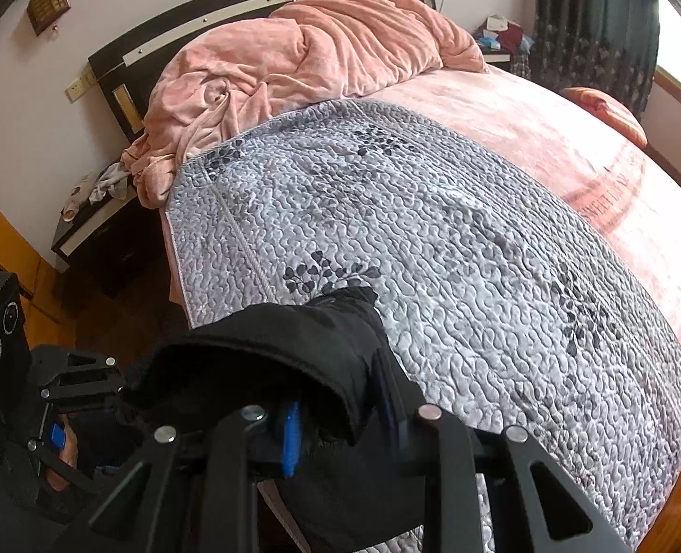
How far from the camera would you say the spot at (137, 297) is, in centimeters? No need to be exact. 116 centimeters
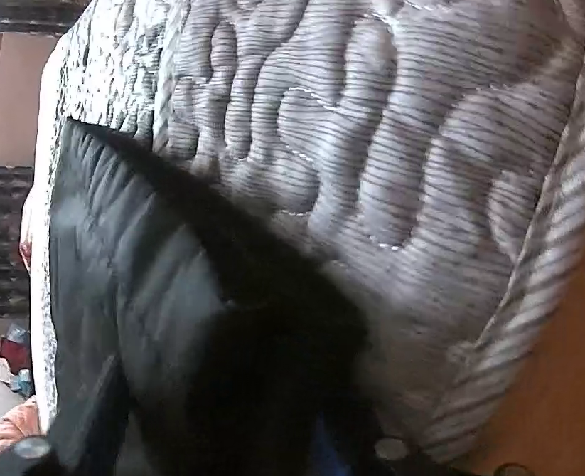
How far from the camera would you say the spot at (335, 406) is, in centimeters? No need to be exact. 9 centimeters
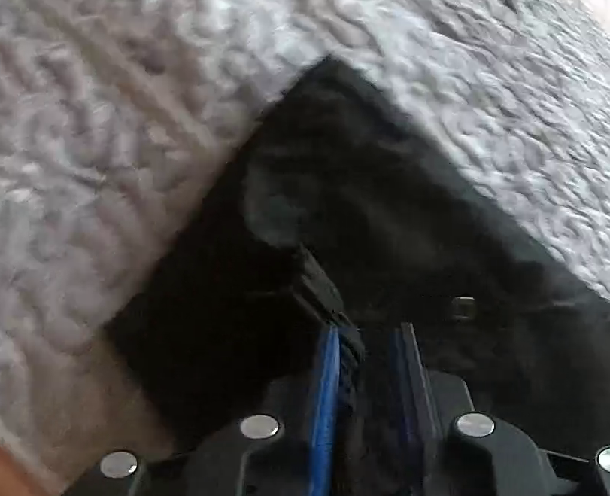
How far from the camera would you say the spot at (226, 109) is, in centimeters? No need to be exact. 21 centimeters
